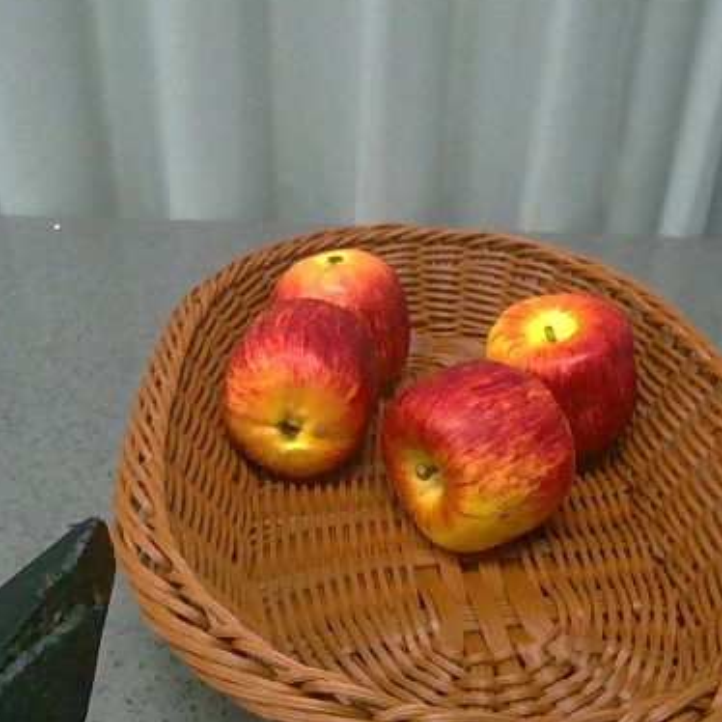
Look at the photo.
The horizontal offset in the image from the tool tip to the red-and-yellow apple at (x=572, y=338) is 80 mm right.
Judging by the wrist camera, the tool tip reaches alignment with the apple basket at (x=558, y=666) by moving down.
Relative to the gripper, the apple basket at (x=558, y=666) is on the right.
